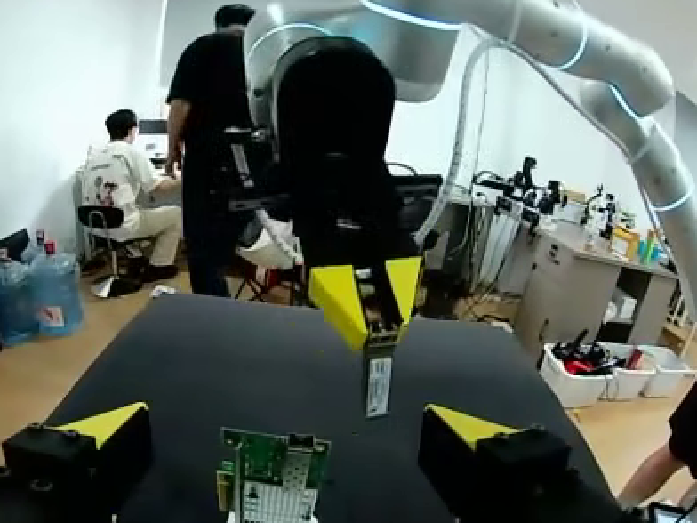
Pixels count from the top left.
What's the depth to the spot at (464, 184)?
From where the picture was taken, the spot at (464, 184) is about 279.0 centimeters away.

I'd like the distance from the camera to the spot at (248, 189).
The spot at (248, 189) lies at roughly 21.0 centimeters from the camera.

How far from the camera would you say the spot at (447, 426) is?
Relative to the camera, the spot at (447, 426) sits at a depth of 9.5 centimeters.

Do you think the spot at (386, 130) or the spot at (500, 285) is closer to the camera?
Between the spot at (386, 130) and the spot at (500, 285), the one closer to the camera is the spot at (386, 130).

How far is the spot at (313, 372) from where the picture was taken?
Measured from the camera, the spot at (313, 372) is 50.2 centimeters away.

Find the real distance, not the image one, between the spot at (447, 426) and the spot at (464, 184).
A string stretched from the spot at (447, 426) to the spot at (464, 184) would measure 291.1 centimeters.

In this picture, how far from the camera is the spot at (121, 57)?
In camera coordinates, the spot at (121, 57) has a depth of 236.1 centimeters.

